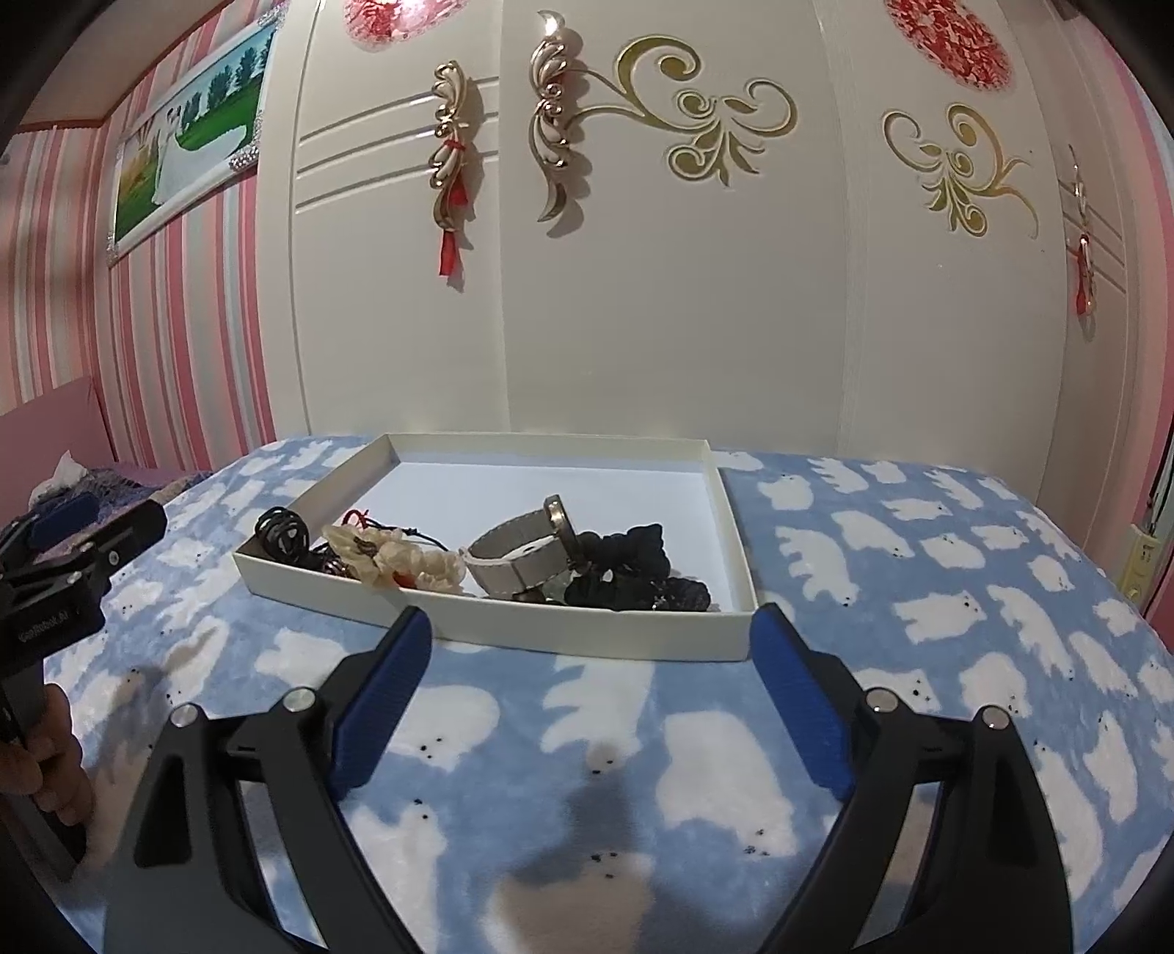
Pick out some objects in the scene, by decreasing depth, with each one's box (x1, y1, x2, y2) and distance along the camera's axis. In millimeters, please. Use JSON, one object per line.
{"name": "red tassel", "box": [439, 230, 460, 277], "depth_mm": 455}
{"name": "white shallow box", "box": [234, 434, 757, 661], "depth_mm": 398}
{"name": "black cable", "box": [255, 506, 342, 575], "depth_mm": 251}
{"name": "black scrunchie", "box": [564, 524, 711, 611], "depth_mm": 232}

